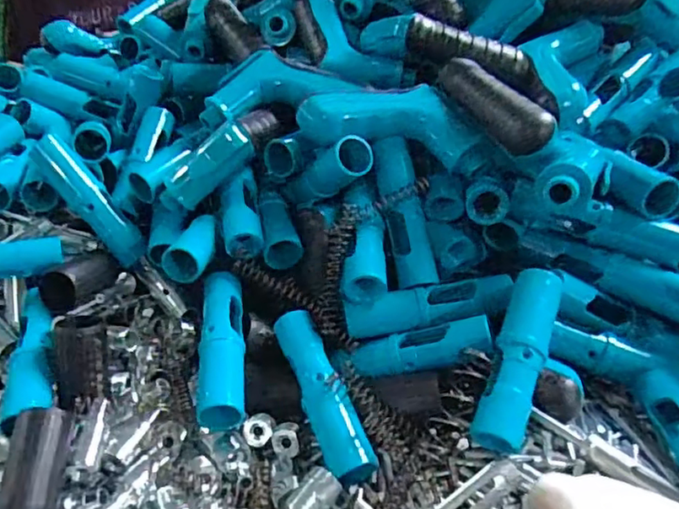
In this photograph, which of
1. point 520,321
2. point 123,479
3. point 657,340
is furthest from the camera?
point 657,340

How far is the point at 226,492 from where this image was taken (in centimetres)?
37.7

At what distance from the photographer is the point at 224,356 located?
16.12 inches

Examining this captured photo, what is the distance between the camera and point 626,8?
1.862 ft

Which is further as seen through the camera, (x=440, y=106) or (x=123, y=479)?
(x=440, y=106)

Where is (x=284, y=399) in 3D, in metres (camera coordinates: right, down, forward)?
(-0.043, 0.113, 0.466)

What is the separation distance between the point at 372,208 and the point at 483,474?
0.674 ft

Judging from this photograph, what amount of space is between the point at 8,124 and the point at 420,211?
40.7cm

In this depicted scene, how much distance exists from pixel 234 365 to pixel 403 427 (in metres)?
0.119

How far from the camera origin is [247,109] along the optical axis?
516mm

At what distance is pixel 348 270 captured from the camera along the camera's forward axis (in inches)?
17.18

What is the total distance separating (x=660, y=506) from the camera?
0.934ft

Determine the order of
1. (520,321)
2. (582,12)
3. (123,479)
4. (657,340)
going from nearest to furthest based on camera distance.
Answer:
(123,479) < (520,321) < (657,340) < (582,12)

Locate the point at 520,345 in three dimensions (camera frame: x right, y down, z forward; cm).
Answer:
(11.4, 5.8, 39.1)

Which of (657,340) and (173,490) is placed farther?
(657,340)

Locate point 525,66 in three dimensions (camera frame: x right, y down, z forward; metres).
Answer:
(0.159, -0.161, 0.531)

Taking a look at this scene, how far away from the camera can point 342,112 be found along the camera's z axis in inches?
18.63

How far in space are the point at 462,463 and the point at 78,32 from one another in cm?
73.1

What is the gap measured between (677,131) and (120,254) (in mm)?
499

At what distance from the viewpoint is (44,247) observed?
1.577 feet

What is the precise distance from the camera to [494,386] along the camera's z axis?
1.257ft

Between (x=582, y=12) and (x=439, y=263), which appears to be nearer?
(x=439, y=263)

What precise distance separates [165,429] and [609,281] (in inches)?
13.24
